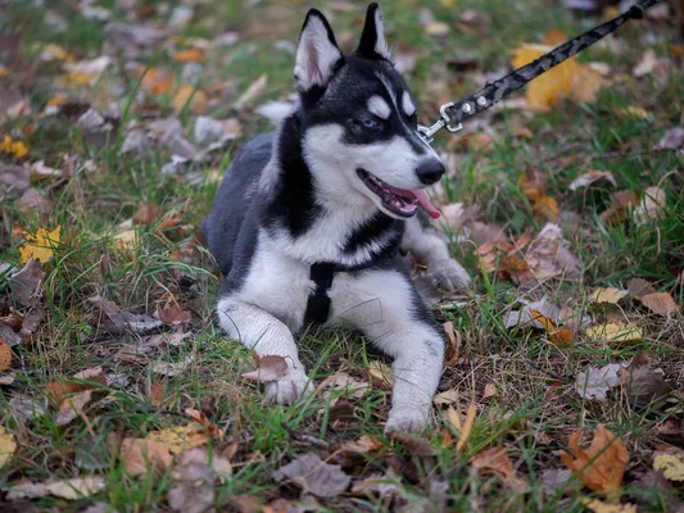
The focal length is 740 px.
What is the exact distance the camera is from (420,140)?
302 centimetres

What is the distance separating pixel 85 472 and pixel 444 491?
115cm

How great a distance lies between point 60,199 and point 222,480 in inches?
80.1

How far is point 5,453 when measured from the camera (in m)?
2.43

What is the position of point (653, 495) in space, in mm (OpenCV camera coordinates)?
(989, 759, 2347)

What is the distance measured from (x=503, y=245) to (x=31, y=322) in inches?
92.6

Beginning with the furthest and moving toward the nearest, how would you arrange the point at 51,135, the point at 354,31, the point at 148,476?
the point at 354,31 → the point at 51,135 → the point at 148,476

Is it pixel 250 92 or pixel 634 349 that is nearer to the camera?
pixel 634 349

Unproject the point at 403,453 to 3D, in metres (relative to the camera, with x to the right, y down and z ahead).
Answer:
(0.21, 0.67, 2.51)

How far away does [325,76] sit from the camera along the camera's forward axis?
3165 mm

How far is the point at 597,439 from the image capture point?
99.3 inches

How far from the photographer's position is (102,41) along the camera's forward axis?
21.9 ft

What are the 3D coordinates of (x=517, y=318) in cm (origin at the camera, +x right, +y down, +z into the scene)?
(77, 27, 324)

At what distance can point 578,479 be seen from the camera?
239cm

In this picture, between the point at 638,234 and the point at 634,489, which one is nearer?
the point at 634,489

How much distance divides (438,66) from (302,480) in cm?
429

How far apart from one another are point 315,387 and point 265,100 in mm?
3256

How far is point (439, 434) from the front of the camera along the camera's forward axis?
261 cm

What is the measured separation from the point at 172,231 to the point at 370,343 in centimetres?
140

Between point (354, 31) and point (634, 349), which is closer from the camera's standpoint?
point (634, 349)

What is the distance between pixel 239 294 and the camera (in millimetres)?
3213

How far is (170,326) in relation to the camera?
130 inches

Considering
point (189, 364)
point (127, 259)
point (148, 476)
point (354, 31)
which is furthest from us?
point (354, 31)
